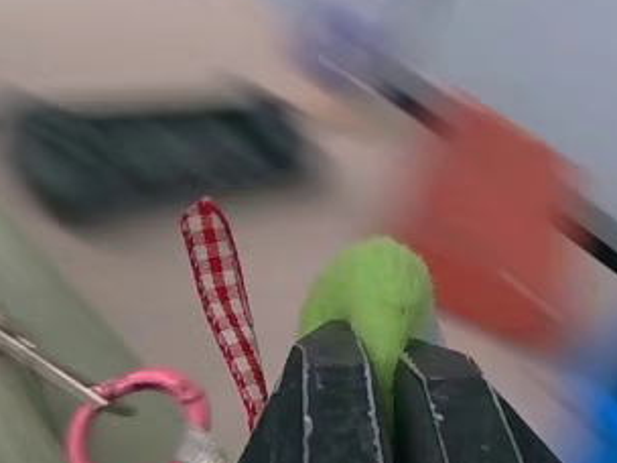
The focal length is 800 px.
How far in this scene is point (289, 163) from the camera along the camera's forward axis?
58.1 centimetres

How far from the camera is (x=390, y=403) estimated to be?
8.5 centimetres

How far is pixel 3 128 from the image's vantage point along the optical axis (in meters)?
0.43

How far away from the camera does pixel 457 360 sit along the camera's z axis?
85mm

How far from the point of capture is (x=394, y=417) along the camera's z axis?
0.269ft

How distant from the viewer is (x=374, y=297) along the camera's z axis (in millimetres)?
94

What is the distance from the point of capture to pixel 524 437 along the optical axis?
70 millimetres

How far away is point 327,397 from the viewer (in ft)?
0.24

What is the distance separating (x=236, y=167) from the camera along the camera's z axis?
1.708 feet
